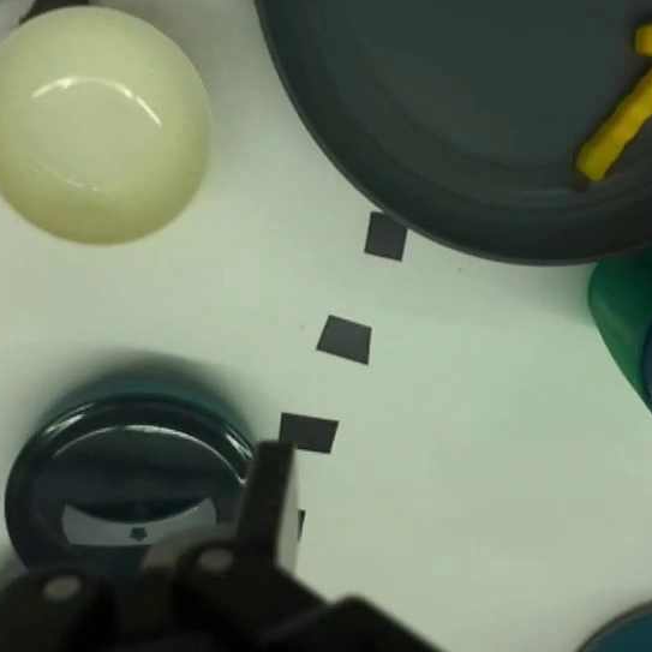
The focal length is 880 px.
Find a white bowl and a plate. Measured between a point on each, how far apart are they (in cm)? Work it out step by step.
White bowl: at (94, 126), depth ≈ 34.0 cm
Plate: at (453, 78), depth ≈ 36.4 cm
Gap across the image ≈ 14.4 cm
Depth gap = 36.4 − 34.0 = 2.4 cm
Distance = √(gap across the image² + depth gap²) = √(14.4² + 2.4²) = 14.6 cm
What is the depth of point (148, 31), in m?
0.330
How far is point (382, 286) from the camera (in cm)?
39.7
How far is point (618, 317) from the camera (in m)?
0.361
